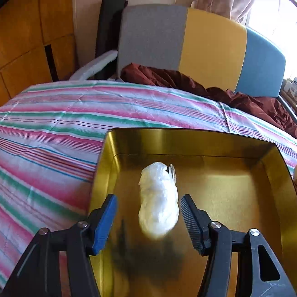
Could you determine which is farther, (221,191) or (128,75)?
(128,75)

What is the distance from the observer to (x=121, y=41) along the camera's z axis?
65.5 centimetres

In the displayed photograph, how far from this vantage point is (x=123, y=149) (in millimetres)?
190

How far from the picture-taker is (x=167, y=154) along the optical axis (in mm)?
202

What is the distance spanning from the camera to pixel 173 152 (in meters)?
0.20

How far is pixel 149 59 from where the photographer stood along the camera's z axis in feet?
2.33

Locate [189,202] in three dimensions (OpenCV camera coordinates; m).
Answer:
(0.032, 0.041, 0.099)

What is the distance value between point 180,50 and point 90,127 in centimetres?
71.4

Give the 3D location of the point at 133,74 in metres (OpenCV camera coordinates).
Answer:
(-0.045, -0.222, 0.375)

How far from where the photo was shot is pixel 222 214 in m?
0.15

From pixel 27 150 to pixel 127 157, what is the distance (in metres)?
0.21

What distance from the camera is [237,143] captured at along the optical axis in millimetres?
180

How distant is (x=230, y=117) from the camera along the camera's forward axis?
0.950 ft

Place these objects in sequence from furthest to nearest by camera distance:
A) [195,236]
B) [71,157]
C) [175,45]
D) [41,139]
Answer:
1. [175,45]
2. [41,139]
3. [71,157]
4. [195,236]

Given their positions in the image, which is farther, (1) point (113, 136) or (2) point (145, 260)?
(1) point (113, 136)

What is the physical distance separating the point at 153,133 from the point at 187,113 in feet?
0.45

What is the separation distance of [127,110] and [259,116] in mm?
383
